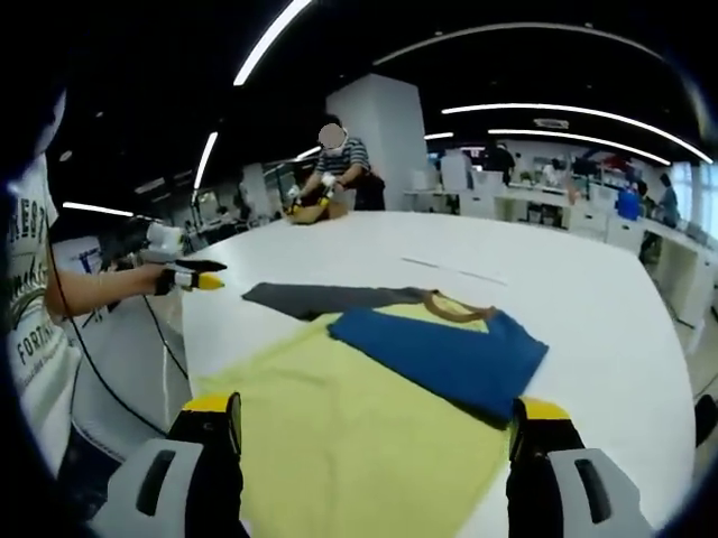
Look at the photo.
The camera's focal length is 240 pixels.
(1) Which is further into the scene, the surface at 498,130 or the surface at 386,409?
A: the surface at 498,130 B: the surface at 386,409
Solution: A
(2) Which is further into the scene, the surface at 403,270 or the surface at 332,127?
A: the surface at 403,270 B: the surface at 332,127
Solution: B
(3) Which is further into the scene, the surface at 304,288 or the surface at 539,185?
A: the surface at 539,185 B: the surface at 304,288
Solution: A
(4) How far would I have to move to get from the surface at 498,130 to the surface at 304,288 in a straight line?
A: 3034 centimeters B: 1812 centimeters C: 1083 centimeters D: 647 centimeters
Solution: D
